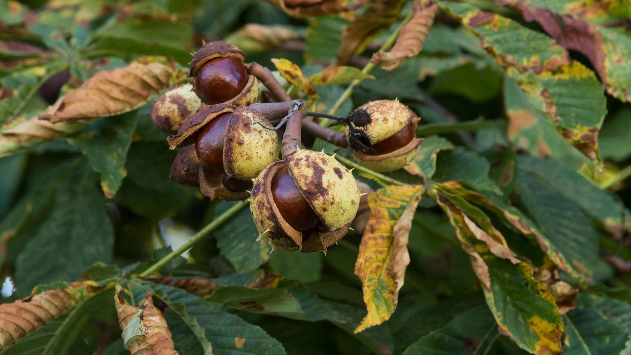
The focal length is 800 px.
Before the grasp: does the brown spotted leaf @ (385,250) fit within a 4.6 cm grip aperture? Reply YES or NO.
YES
